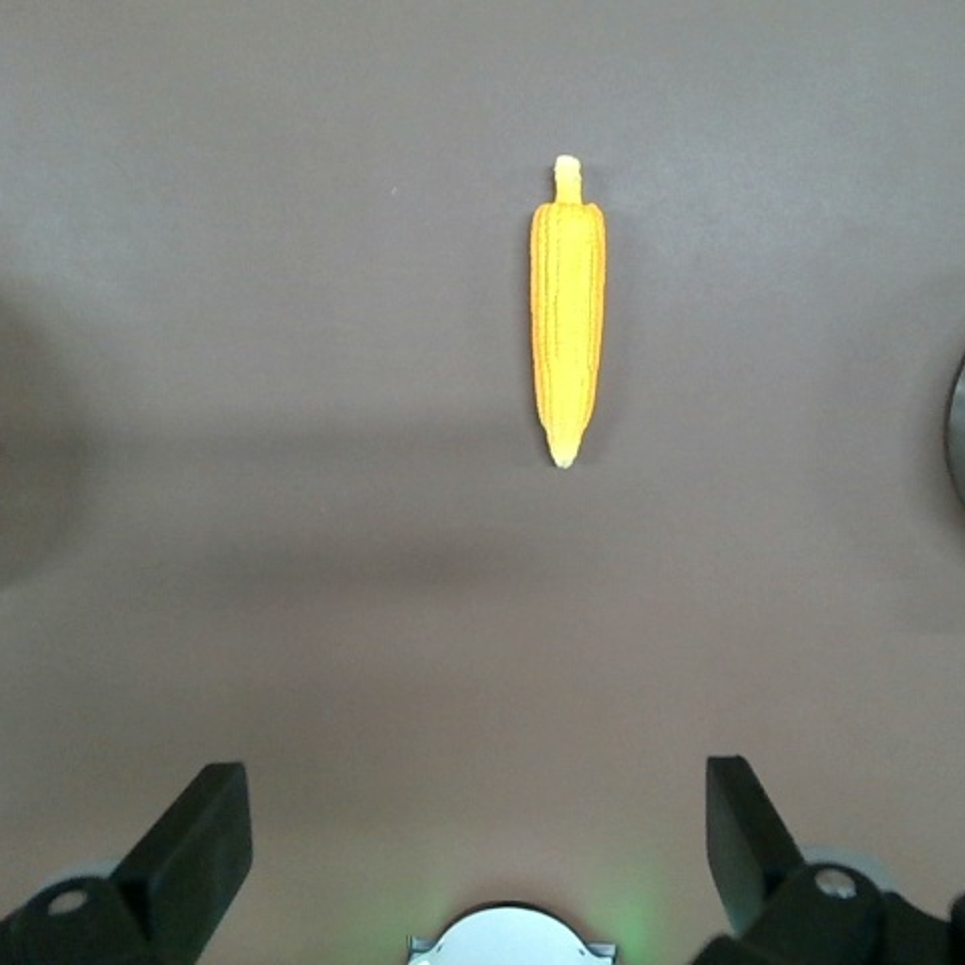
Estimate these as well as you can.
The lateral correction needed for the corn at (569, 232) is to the right.
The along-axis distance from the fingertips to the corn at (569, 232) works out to 354 millimeters.
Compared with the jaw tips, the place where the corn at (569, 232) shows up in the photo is higher.
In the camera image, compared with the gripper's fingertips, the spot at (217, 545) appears higher.
